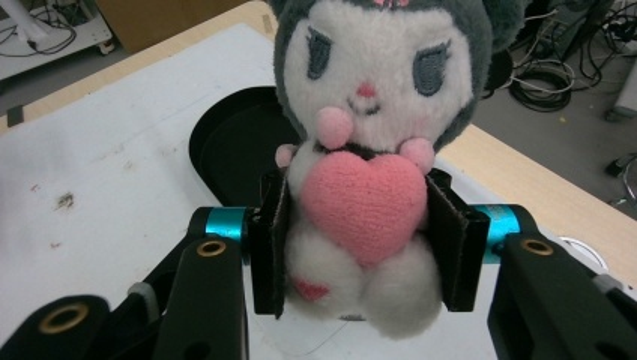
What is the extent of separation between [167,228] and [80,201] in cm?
12.0

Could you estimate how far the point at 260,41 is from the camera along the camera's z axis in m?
0.513

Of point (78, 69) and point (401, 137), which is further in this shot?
point (78, 69)

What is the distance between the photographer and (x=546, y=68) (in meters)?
1.315

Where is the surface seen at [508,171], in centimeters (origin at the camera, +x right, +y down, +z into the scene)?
(20.5, -0.8, 35.0)

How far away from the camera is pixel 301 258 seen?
0.231 feet

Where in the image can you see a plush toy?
[364,159]

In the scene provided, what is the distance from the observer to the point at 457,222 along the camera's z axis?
0.071 m

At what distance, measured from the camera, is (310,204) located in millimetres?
62

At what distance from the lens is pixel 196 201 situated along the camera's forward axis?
0.344 metres

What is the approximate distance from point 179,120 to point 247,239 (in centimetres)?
39.5

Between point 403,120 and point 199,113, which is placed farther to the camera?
point 199,113

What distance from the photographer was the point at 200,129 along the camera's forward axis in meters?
0.377

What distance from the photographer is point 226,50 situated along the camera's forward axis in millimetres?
508

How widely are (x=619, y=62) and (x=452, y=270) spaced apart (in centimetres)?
184.1

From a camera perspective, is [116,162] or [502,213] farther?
[116,162]

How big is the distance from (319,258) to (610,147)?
1.448m

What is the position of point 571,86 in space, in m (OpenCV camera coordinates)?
(0.970, -0.358, 1.238)
